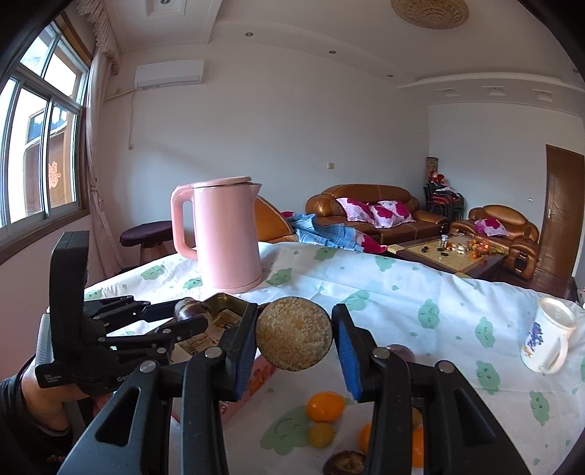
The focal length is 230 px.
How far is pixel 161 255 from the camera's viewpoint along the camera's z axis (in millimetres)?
1843

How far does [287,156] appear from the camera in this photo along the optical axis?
260.7 centimetres

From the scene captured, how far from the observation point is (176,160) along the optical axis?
80.47 inches

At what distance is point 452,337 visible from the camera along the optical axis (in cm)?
28.5

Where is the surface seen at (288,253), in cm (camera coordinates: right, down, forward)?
(-1.6, 0.5, 53.5)

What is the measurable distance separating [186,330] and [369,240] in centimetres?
165.7

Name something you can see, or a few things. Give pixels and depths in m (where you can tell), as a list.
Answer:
- white mug [548, 336]
- tin [227, 303]: 0.372 m

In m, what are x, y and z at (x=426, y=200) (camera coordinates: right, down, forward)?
(2.454, -0.970, 3.622)

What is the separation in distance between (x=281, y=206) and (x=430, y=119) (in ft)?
12.433

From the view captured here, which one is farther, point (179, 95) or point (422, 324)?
point (179, 95)

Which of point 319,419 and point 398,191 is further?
point 398,191

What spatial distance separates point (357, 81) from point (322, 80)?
0.685m

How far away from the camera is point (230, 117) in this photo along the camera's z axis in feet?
7.088

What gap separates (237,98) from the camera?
211.1cm

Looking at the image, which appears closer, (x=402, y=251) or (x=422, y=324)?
(x=422, y=324)

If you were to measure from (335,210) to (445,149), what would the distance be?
3045 mm

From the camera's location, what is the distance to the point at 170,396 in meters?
0.061

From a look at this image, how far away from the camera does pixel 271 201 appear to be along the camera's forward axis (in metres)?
2.681
